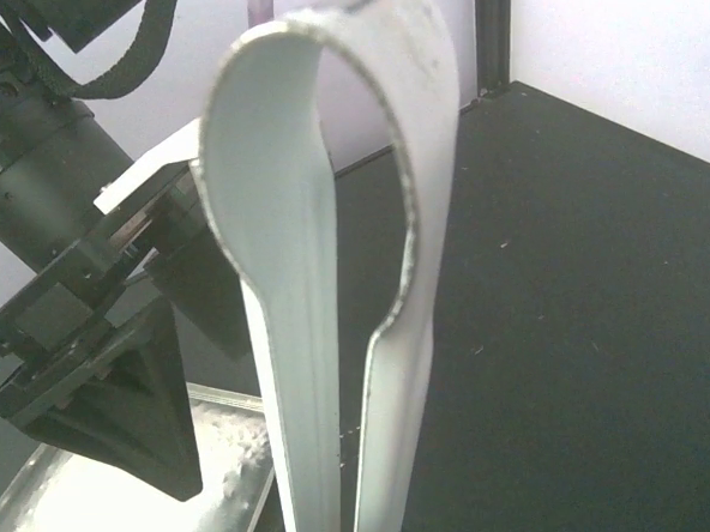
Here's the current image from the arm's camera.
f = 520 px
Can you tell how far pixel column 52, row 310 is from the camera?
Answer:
15.8 cm
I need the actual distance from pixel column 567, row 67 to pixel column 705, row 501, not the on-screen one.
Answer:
44.9 cm
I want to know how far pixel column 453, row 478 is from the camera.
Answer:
31.2 cm
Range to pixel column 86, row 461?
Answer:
36.3 cm
